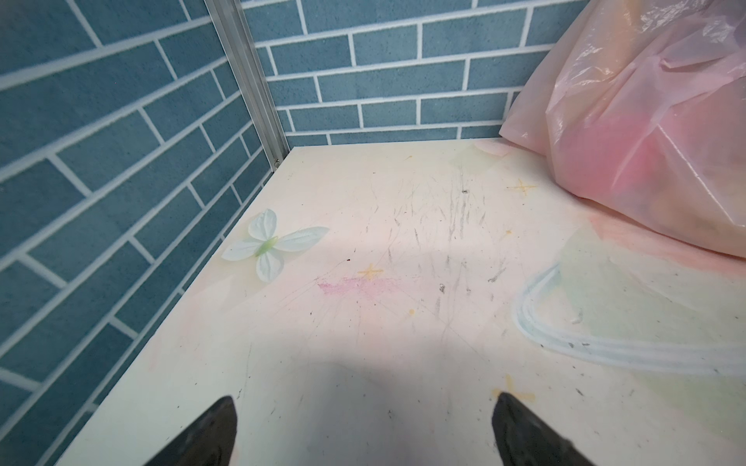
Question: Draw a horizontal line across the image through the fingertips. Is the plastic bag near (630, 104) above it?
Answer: Yes

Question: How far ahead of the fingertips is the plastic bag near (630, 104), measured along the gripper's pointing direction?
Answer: ~17 cm

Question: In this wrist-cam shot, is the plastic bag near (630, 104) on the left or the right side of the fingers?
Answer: Right

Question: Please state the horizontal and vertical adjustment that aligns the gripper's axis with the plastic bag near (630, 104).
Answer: 21 cm right, 9 cm up

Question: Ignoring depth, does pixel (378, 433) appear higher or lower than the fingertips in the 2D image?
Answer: Lower

